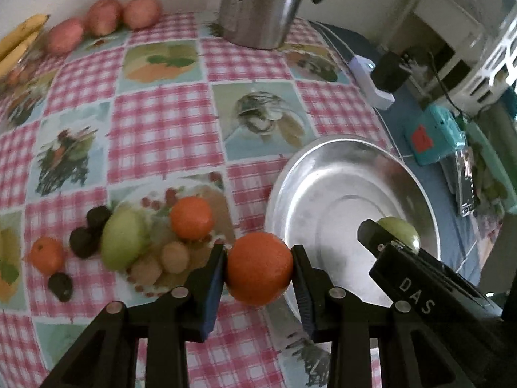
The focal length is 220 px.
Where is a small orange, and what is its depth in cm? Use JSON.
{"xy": [192, 217], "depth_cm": 16.6}
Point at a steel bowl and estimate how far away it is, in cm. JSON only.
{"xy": [339, 182], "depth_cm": 24.0}
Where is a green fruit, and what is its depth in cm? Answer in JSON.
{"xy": [400, 228], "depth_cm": 13.9}
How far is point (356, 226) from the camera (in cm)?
22.7
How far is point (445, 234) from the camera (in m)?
0.262
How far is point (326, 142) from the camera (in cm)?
21.7
